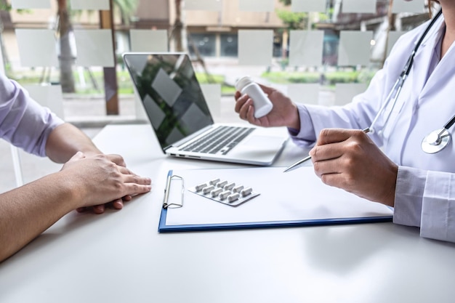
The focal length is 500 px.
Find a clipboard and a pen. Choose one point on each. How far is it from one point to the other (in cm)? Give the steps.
Clipboard: at (267, 205), depth ≈ 63.3 cm
Pen: at (309, 158), depth ≈ 67.3 cm
Gap across the image ≈ 8.4 cm
Depth gap = 67.3 − 63.3 = 4.0 cm
Straight-line distance = √(gap across the image² + depth gap²) = √(8.4² + 4.0²) = 9.3 cm
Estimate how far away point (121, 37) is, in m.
1.12
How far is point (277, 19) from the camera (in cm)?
113.3
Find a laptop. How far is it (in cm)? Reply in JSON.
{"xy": [194, 115], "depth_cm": 97.7}
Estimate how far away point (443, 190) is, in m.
0.59
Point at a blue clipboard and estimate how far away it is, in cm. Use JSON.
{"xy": [256, 224], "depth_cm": 58.8}
